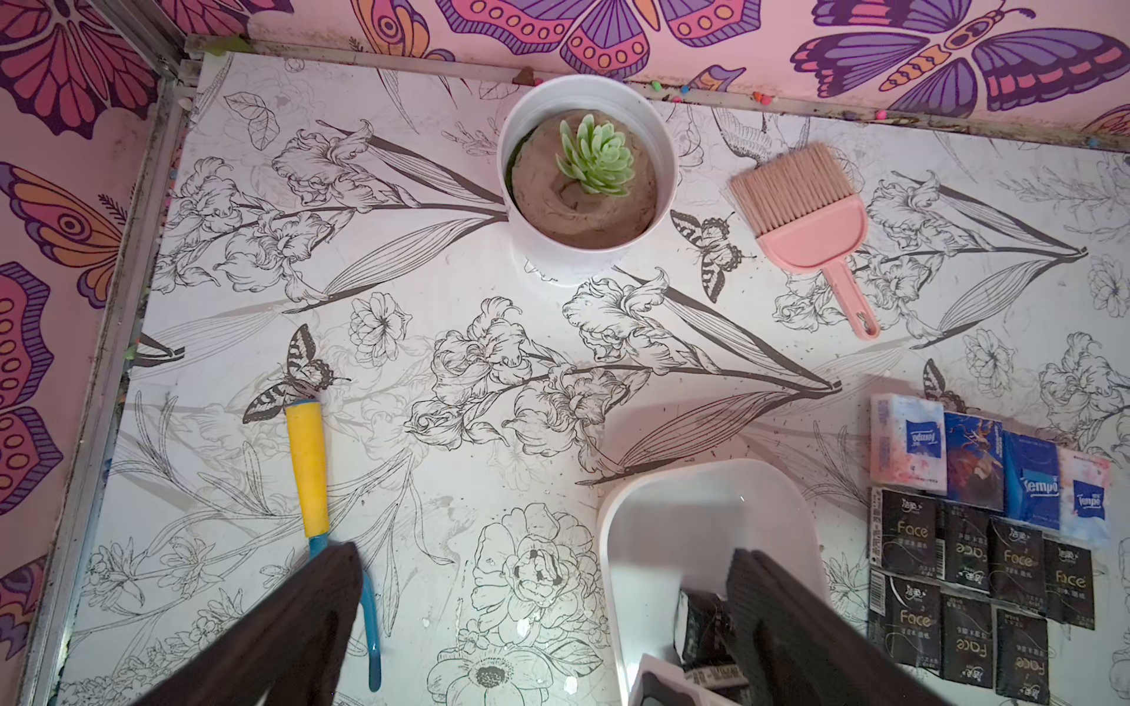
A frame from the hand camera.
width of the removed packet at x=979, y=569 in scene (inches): 1.6
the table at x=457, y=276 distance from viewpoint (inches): 14.8
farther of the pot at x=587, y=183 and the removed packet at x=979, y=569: removed packet
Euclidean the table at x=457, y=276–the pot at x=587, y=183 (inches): 6.2
